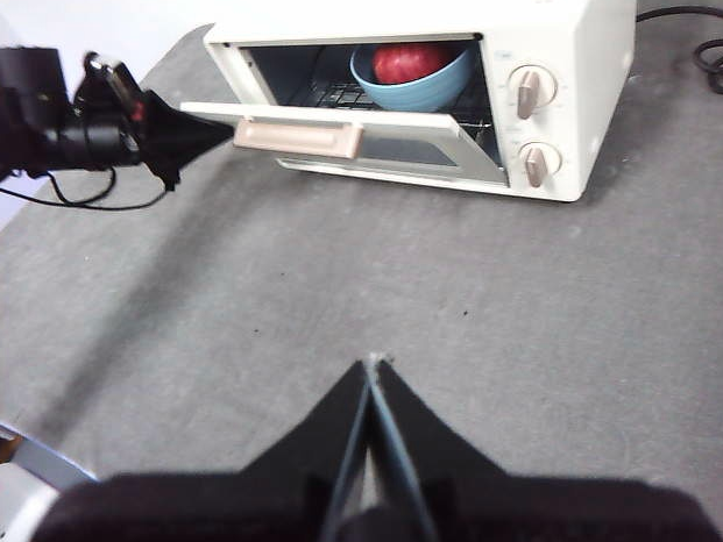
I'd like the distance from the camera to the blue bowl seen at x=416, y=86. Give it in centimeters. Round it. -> 44
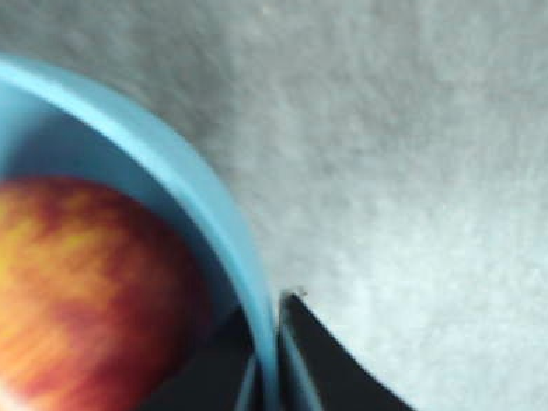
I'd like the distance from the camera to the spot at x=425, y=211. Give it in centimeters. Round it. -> 16
